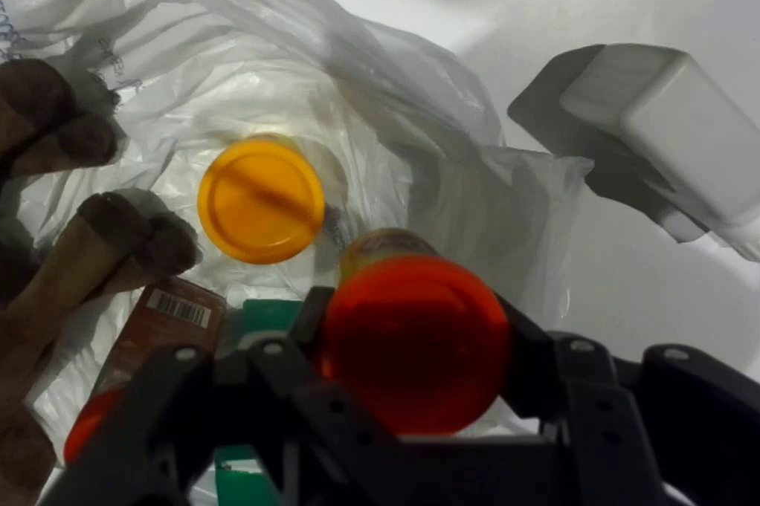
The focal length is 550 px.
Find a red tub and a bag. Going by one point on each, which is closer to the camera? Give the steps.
Red tub: at (416, 350), depth: about 14.2 cm
Bag: at (268, 68), depth: about 23.9 cm
Comparison: 14.2 < 23.9
Answer: red tub
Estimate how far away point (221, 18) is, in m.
0.23
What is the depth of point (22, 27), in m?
0.19
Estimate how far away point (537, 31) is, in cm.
24.4
